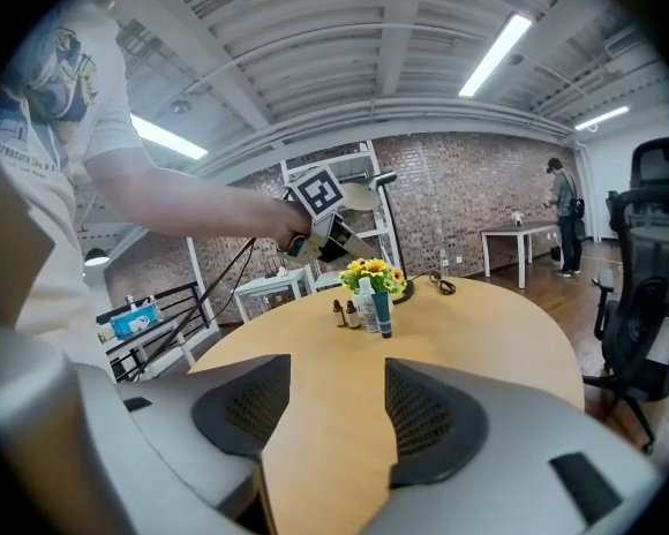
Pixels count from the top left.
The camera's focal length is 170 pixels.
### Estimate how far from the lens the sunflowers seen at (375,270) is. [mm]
485 millimeters

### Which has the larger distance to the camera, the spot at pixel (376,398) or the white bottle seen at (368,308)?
the white bottle seen at (368,308)

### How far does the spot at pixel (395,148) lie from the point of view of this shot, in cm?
219.2 centimeters

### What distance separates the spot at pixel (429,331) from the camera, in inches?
14.3 inches

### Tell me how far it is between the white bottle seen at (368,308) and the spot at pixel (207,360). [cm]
52.6 centimeters

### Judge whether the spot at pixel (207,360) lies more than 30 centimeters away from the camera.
yes

